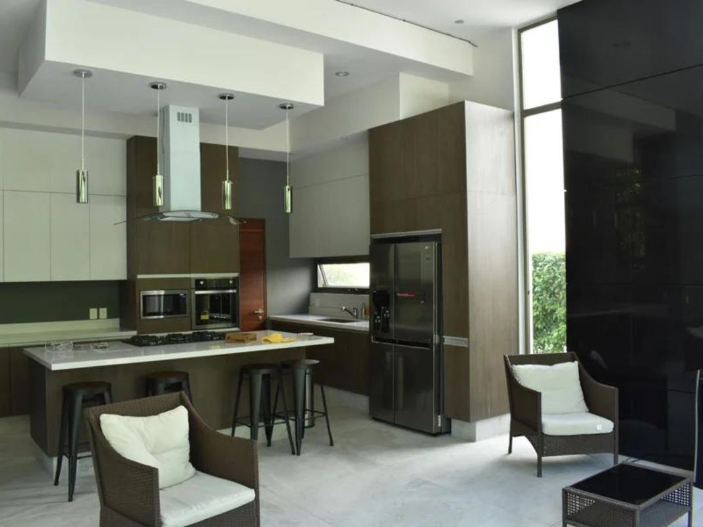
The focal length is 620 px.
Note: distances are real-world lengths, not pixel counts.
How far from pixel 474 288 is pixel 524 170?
1315 mm

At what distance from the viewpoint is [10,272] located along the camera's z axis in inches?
241

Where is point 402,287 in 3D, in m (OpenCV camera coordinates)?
(0.49, 0.23, 5.88)

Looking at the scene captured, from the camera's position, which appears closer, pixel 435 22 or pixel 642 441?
pixel 642 441

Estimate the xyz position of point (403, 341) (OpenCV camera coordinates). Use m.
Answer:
(0.49, 0.74, 5.89)

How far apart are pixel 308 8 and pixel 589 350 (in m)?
3.66

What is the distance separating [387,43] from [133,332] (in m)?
3.92

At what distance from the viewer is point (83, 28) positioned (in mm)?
4361

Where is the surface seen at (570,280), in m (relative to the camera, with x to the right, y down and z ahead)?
(1.87, 0.15, 5.32)

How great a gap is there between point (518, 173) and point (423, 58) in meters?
1.41

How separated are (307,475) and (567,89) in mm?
3830

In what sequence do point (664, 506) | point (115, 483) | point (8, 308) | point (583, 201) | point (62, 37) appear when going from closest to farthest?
point (115, 483)
point (664, 506)
point (62, 37)
point (583, 201)
point (8, 308)

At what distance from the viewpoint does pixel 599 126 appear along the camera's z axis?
511cm

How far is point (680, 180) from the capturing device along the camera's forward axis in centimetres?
462

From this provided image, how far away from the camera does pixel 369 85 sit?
6.50 m

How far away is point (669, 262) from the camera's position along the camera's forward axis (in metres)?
4.69

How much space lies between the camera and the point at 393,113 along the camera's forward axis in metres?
6.23

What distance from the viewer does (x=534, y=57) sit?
19.2 ft

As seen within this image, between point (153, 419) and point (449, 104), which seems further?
point (449, 104)

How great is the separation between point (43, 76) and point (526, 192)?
4.23 m

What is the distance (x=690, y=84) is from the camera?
4557 millimetres

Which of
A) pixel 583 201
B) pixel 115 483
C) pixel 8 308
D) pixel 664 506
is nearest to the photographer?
pixel 115 483

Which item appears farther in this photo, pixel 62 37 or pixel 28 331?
pixel 28 331
